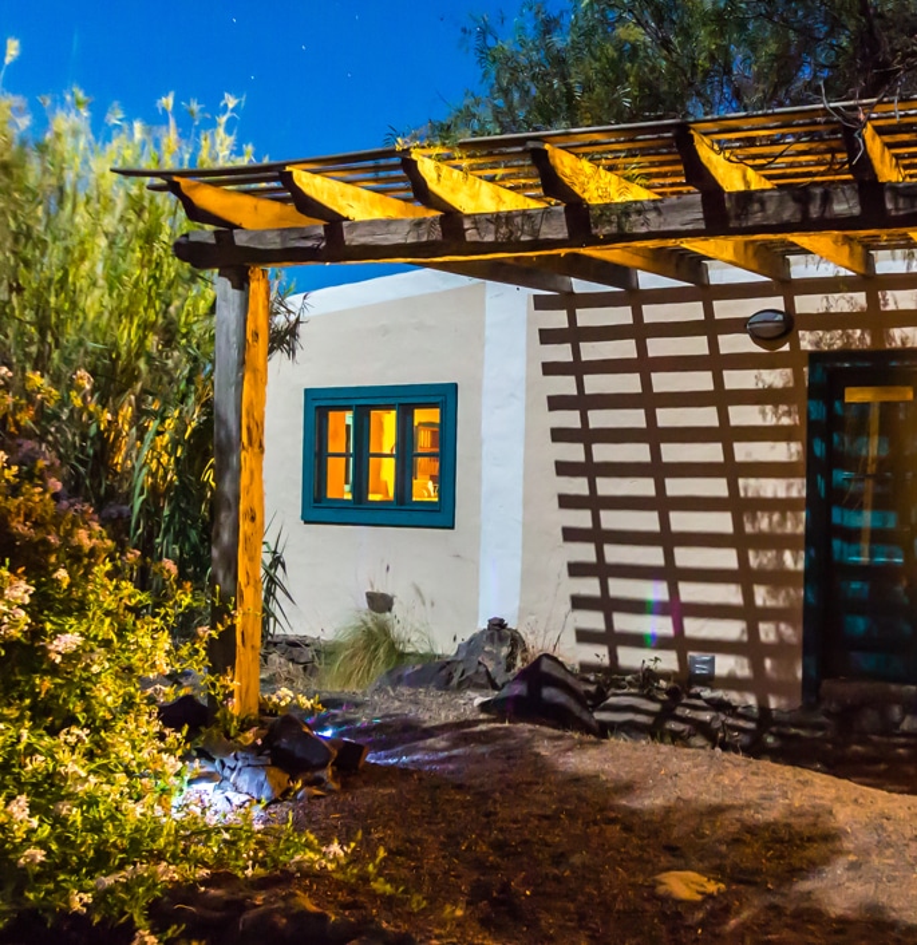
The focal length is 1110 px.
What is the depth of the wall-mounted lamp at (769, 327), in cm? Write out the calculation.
Opposite edges: (745, 329), (793, 329)
Real span ≈ 27.7 cm
Span in the image = 793 - 745 = 48 px
Depth = focal length × real span / span in the image = 1110 × 27.7 / 48 = 640.6 cm
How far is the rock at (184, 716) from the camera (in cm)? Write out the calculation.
Opposite edges: (157, 714), (211, 714)
Real span ≈ 24.9 cm
Span in the image = 211 - 157 = 54 px
Depth = focal length × real span / span in the image = 1110 × 24.9 / 54 = 511.8 cm
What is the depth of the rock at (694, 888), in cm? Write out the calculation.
Opposite edges: (654, 880), (725, 889)
Real span ≈ 24.1 cm
Span in the image = √((725 - 654)² + (889 - 880)²) = 72 px
Depth = focal length × real span / span in the image = 1110 × 24.1 / 72 = 371.5 cm
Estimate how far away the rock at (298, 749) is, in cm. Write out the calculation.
Opposite edges: (269, 724), (325, 769)
Real span ≈ 30.9 cm
Span in the image = √((325 - 269)² + (769 - 724)²) = 72 px
Depth = focal length × real span / span in the image = 1110 × 30.9 / 72 = 476.4 cm
